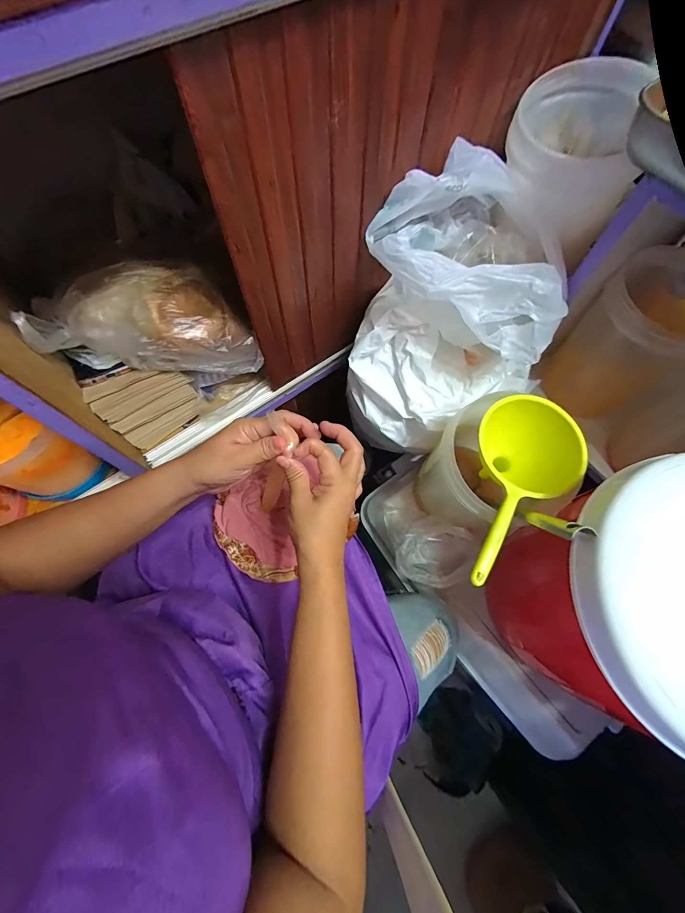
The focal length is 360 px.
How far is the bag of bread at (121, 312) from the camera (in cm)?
46.3
